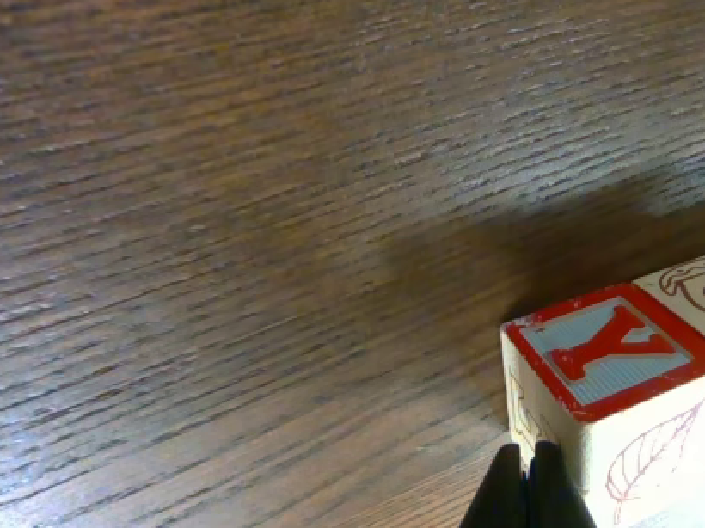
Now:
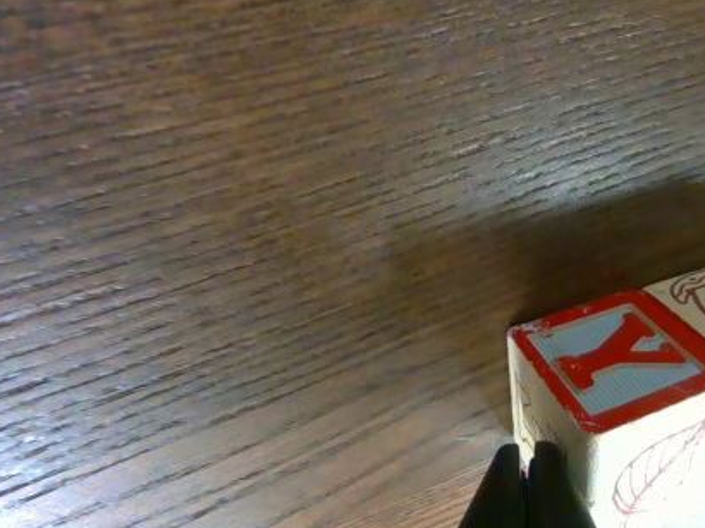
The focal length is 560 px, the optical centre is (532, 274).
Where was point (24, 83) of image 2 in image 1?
out of view
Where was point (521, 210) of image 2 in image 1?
[470, 218]
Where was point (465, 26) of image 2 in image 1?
[400, 34]
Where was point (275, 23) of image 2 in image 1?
[199, 33]
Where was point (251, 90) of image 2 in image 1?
[178, 102]
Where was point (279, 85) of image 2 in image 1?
[207, 96]
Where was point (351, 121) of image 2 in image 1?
[286, 131]
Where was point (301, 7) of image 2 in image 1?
[226, 17]
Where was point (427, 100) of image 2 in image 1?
[365, 109]
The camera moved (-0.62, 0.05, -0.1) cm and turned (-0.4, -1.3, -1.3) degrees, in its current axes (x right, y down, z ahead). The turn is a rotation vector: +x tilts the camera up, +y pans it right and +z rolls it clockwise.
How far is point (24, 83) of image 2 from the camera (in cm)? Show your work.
Match in image 1: out of view, so can't triangulate
Depth ≈ 6.0 cm
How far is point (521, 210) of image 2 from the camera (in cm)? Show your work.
Match in image 1: (470, 218)
Lens distortion: small
Corrected for the turn = (470, 218) rotated by (0.4, 1.3, 1.3) degrees = (484, 213)
Parallax in x = 484 - 521 = -37 px
Pixels from centre = 484 - 532 = -48 px
Depth = (focal length · move right - pixels from centre · move ahead) / parallax = (560 · (-0.62) - (-48) · (-0.1)) / (-37) = (-347.2 - 4.8) / (-37) = -352 / (-37) = 9.5 cm
